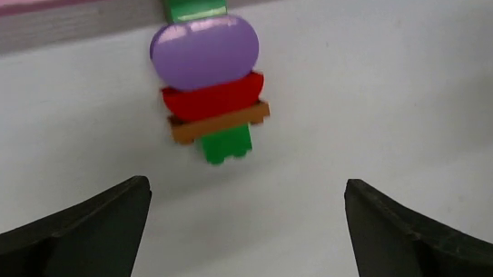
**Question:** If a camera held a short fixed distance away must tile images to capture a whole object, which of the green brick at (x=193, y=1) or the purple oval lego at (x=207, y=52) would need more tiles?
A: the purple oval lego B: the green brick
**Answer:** A

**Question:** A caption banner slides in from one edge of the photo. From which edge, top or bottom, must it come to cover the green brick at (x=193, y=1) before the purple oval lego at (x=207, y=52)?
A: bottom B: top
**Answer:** B

